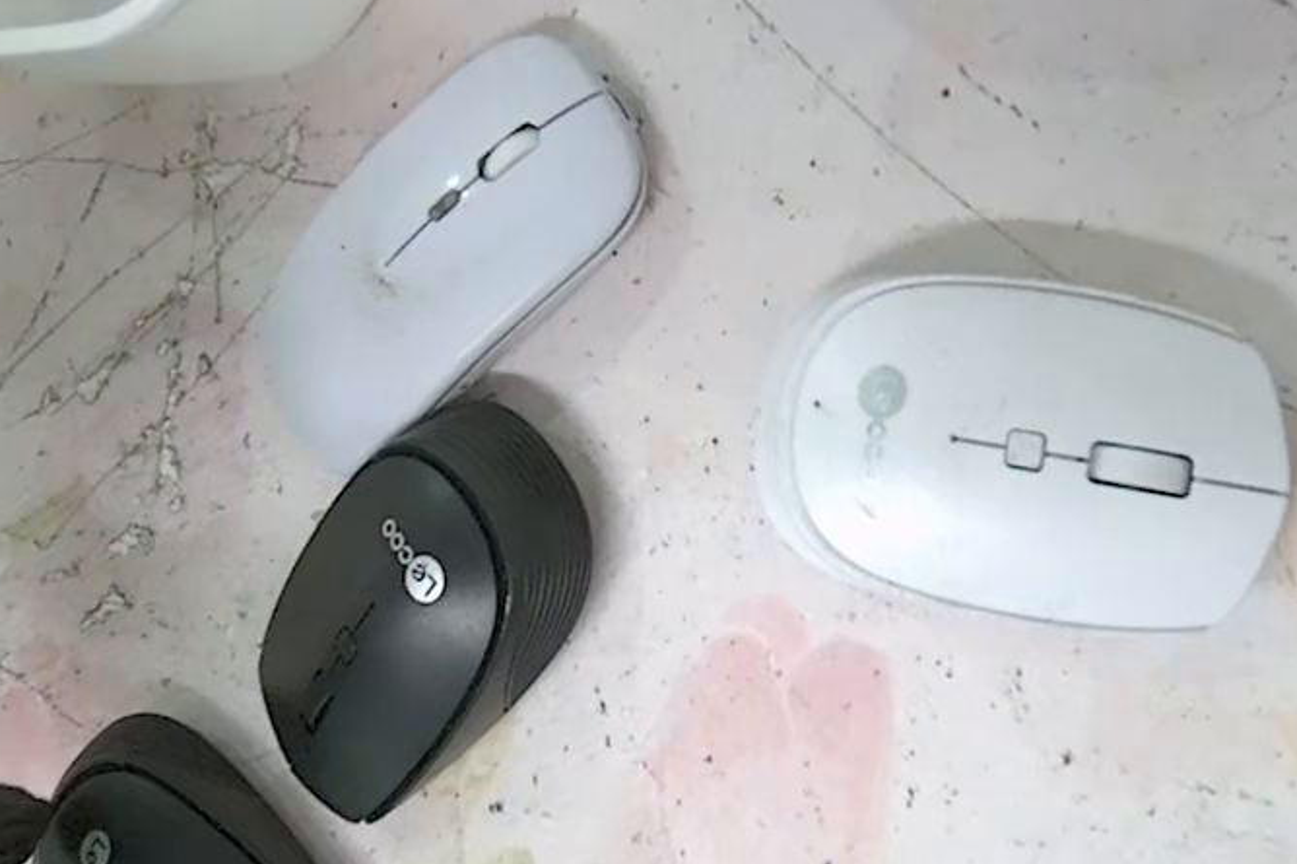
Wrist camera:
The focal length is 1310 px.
- What's the overall length of the slim white mouse located at (463, 245)?
(A) 212 millimetres
(B) 417 millimetres
(C) 820 millimetres
(D) 108 millimetres
- (D) 108 millimetres
- What's the depth of the slim white mouse located at (463, 245) in this frame?
(A) 290 millimetres
(B) 536 millimetres
- (A) 290 millimetres
- Where along the depth axis is the rounder white mouse located at (1028, 443), counting from the camera?
(A) 371 millimetres
(B) 228 millimetres
(C) 139 millimetres
- (B) 228 millimetres
